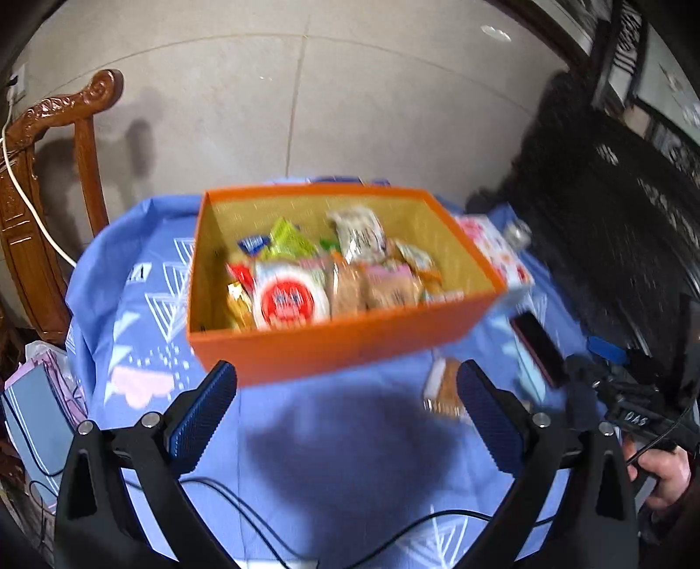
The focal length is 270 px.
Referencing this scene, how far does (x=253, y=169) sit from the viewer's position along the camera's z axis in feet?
1.466

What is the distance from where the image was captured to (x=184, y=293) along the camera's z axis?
1.073 ft

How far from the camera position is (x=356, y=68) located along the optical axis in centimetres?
33.8

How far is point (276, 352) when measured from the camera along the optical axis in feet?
0.711

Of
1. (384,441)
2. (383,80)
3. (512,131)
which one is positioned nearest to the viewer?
(384,441)

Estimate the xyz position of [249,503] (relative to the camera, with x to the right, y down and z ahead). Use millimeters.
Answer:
(-93, 205, 183)

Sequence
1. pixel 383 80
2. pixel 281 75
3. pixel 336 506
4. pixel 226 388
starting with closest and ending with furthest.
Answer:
1. pixel 226 388
2. pixel 336 506
3. pixel 281 75
4. pixel 383 80

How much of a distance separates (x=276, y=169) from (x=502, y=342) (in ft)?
1.625

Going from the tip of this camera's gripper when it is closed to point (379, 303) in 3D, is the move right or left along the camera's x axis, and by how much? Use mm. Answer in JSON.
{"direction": "right", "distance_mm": 37}

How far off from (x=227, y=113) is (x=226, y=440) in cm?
47.3

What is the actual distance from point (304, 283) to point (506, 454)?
21.7cm

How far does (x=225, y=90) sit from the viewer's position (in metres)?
0.320

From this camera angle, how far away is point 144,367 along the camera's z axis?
0.802ft

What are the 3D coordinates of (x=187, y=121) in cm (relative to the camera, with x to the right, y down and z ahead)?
(-27.3, -28.6, 33.9)

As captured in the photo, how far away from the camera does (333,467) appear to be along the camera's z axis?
0.227 m

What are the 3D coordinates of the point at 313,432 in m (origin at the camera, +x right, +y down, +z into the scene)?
(-0.034, 0.149, 0.248)

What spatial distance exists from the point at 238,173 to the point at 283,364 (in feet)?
1.252

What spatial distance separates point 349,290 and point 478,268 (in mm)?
179

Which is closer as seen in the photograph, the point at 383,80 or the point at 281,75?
the point at 281,75

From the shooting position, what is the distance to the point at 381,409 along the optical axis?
0.913 feet

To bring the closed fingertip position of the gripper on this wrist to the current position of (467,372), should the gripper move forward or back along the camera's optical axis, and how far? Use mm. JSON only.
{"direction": "back", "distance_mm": 33}

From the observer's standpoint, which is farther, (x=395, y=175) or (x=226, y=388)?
(x=395, y=175)

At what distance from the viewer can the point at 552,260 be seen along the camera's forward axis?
46.6 centimetres

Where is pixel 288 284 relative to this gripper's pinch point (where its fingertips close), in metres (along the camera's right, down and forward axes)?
(-0.053, -0.038, 0.114)

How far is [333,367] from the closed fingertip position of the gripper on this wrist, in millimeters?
159

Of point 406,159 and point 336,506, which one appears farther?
point 406,159

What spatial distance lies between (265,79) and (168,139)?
0.661ft
